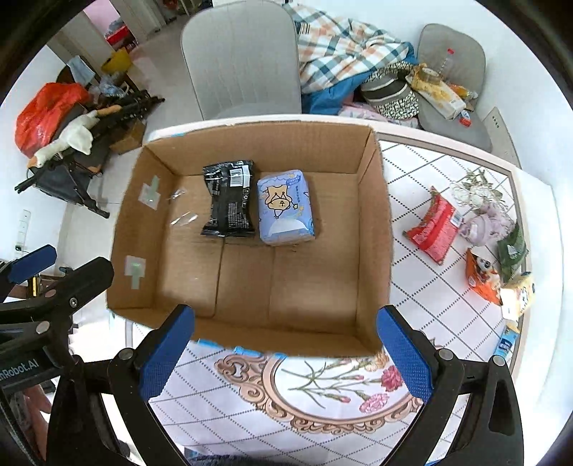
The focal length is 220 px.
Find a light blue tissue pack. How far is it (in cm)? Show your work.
Pixel: (287, 208)
Edges: (258, 211), (310, 204)
Size in pixels = sqrt((310 - 258)^2 + (211 - 204)^2) = 52 px
True size ≈ 7.1 cm
Depth = focal length * true size / size in pixels = 220 * 7.1 / 52 = 30.0 cm
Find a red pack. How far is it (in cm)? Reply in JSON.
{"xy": [433, 226], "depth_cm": 26.6}
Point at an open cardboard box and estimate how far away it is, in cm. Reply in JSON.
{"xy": [372, 222], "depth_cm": 23.7}
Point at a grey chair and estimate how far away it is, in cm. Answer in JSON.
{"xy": [244, 61], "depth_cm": 52.5}
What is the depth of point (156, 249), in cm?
32.0
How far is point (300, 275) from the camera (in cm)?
29.7
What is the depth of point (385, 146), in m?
0.33
